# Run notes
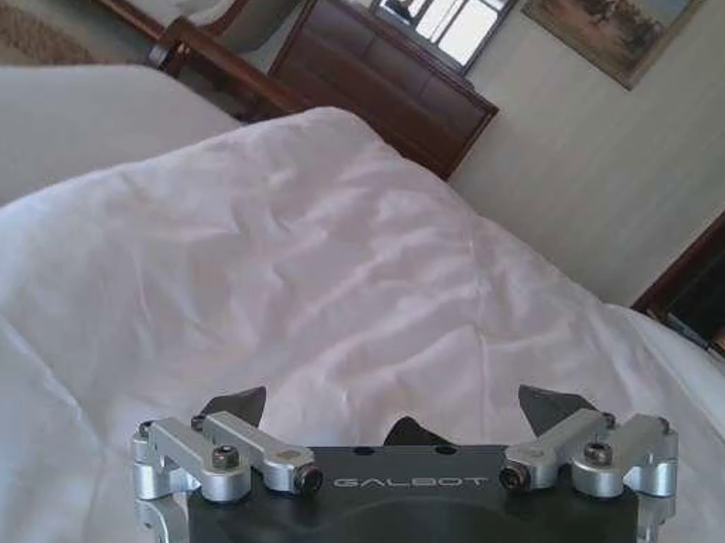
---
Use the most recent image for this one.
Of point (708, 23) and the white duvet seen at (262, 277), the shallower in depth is the white duvet seen at (262, 277).
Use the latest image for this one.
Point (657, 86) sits 324 centimetres from the camera.
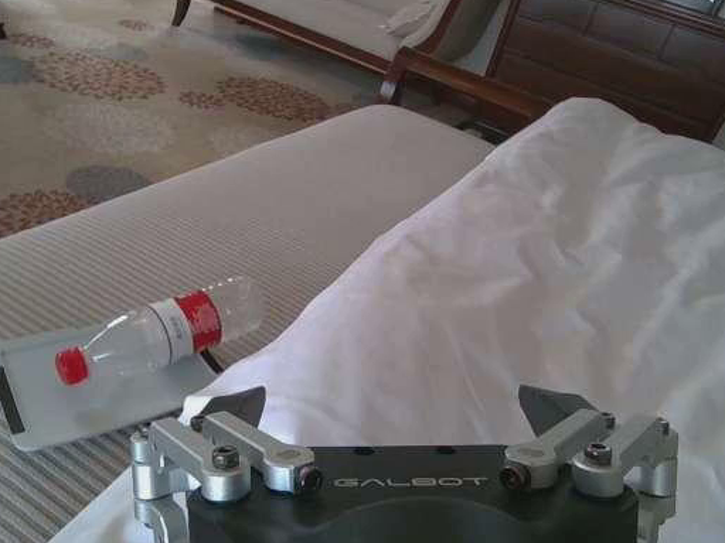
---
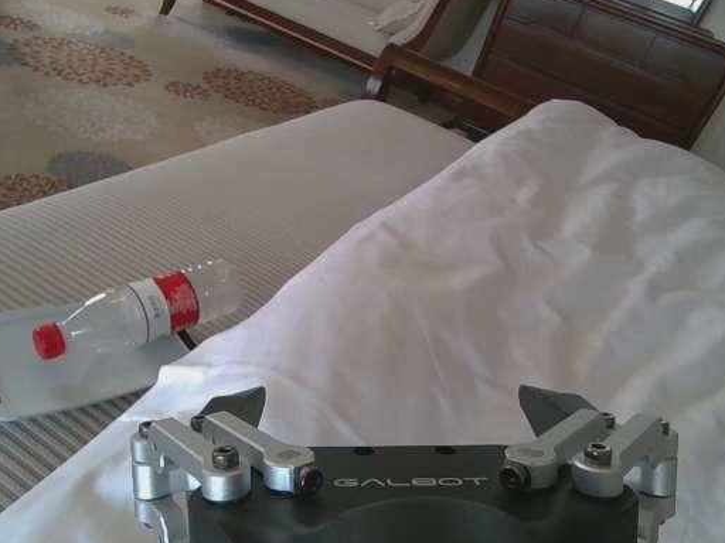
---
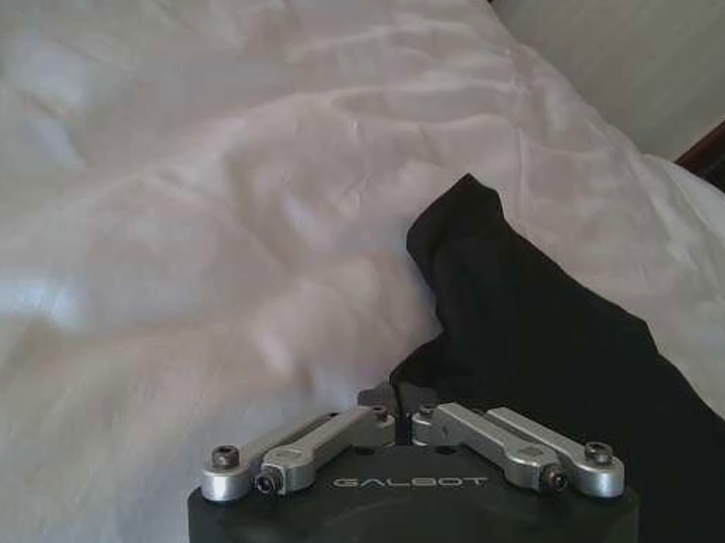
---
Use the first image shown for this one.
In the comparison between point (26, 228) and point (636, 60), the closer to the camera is point (26, 228).
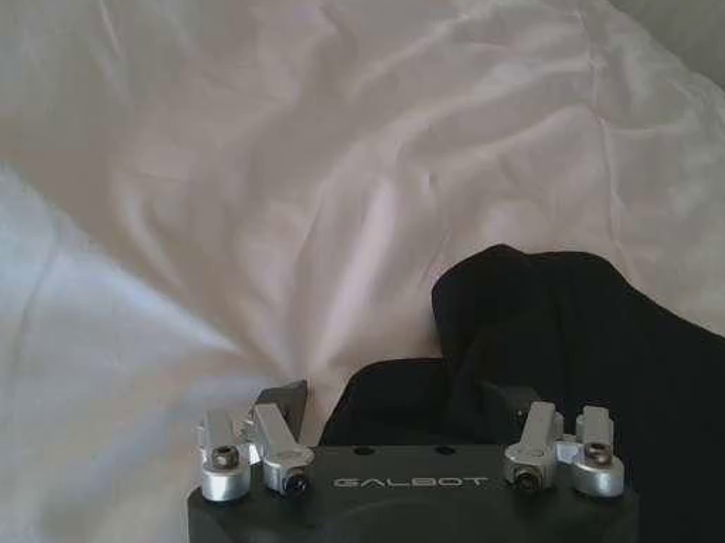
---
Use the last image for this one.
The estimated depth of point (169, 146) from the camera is 25 centimetres.
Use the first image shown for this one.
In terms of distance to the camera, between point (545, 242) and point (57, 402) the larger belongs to point (545, 242).
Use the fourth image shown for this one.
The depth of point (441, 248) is 31 centimetres.
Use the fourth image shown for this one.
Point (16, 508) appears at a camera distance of 13 centimetres.
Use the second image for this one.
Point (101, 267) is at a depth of 69 centimetres.
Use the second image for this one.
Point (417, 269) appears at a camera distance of 47 centimetres.
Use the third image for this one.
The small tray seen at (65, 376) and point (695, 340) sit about 63 centimetres from each other.
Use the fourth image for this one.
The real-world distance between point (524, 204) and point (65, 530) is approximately 45 centimetres.
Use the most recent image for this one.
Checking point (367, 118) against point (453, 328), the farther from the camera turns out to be point (367, 118).
